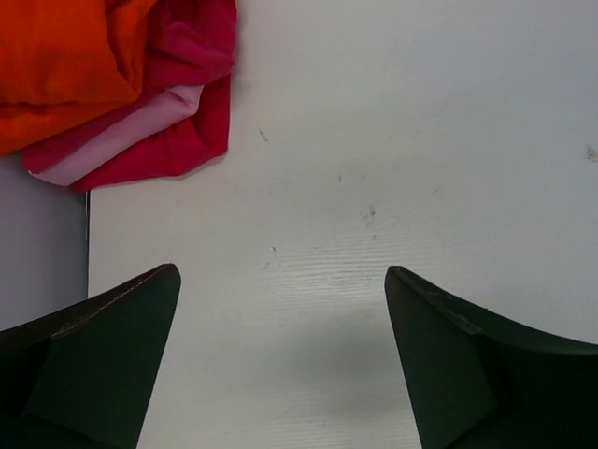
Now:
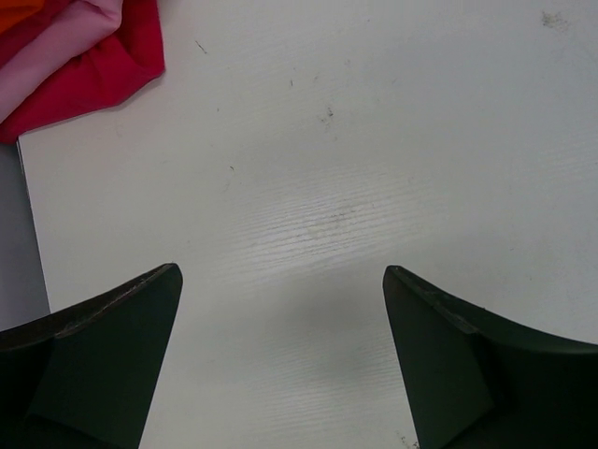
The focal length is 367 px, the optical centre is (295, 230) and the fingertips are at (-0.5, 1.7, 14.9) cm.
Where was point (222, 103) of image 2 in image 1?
[274, 186]
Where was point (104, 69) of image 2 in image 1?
[175, 146]
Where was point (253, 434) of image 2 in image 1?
out of view
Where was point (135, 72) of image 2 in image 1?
[200, 150]
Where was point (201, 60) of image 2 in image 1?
[260, 146]
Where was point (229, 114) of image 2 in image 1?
[278, 198]
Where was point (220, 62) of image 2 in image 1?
[277, 150]
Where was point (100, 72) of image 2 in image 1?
[171, 148]
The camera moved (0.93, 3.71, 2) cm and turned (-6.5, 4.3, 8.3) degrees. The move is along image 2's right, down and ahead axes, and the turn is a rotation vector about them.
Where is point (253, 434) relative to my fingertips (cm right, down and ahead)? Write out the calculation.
In image 1: out of view, so can't triangulate
Depth by eye ≈ 29.8 cm
Right of the camera ≈ -3.4 cm
Down from the camera ≈ 16.8 cm
From the fingertips = (right, down, depth) − fingertips = (-3.4, 16.8, 29.8) − (-0.5, 1.7, 14.9) = (-2.9, 15.1, 14.9) cm
Between the fingers? no
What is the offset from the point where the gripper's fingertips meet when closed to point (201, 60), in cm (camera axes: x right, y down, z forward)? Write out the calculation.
In image 1: (260, 146)
Lens distortion: small
Without the rotation = (260, 146) rotated by (6.5, -4.3, -8.3) degrees = (215, 108)
Shift in y = 108 − 60 = 48 px
Pixels from centre = 108 − 230 = -122 px
Depth = (focal length × move down − pixels from centre × move ahead) ÷ shift = (367 × 3.71 − (-122) × 2) ÷ 48 = (1361.57 − (-244)) ÷ 48 = 1605.57 ÷ 48 = 33.4 cm
Right of the camera ≈ -8.6 cm
Down from the camera ≈ -15.6 cm
From the fingertips = (right, down, depth) − fingertips = (-8.6, -15.6, 33.4) − (-0.5, 1.7, 14.9) = (-8.1, -17.3, 18.5) cm
Between the fingers? no
